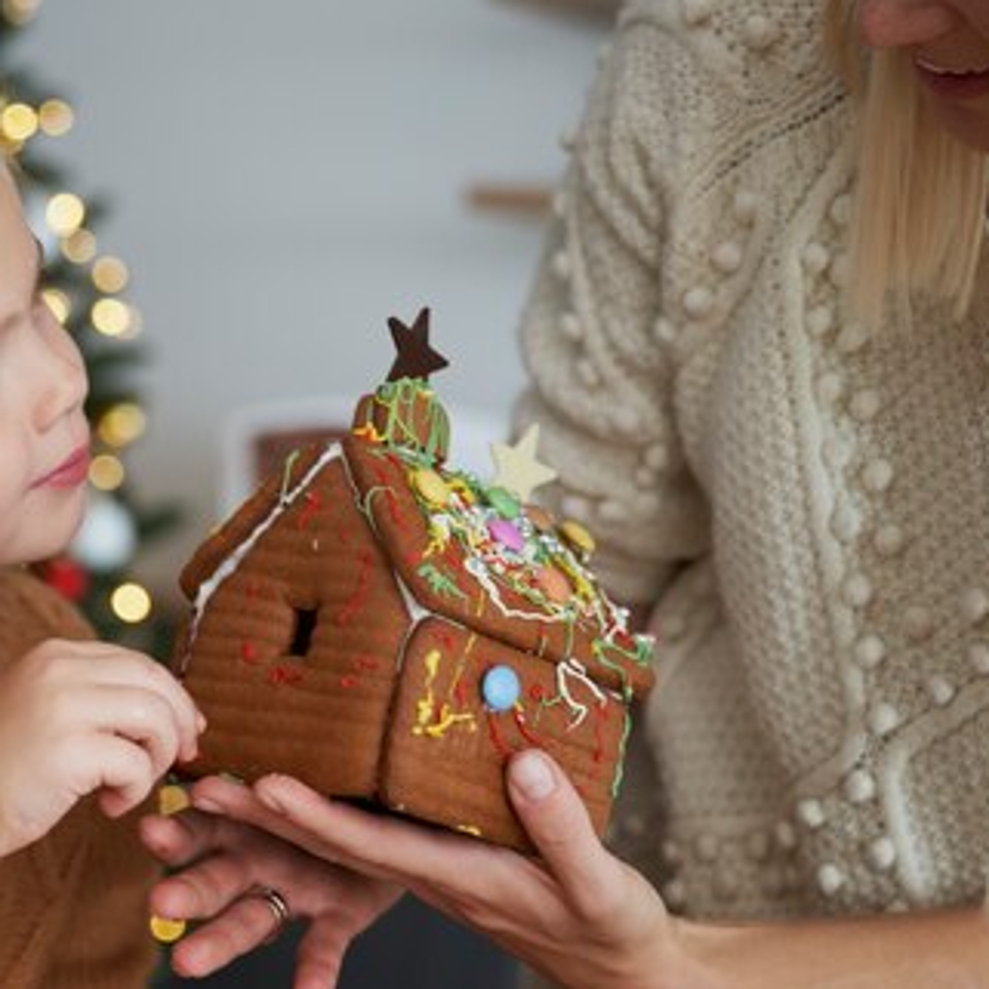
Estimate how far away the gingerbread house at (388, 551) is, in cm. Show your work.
Edge pixels: (426, 307), (426, 826)
True size ≈ 25.2 cm
Size in pixels = 826 - 307 = 519 px
Focal length ≈ 2240 px
Depth = focal length * true size / size in pixels = 2240 * 25.2 / 519 = 108.8 cm
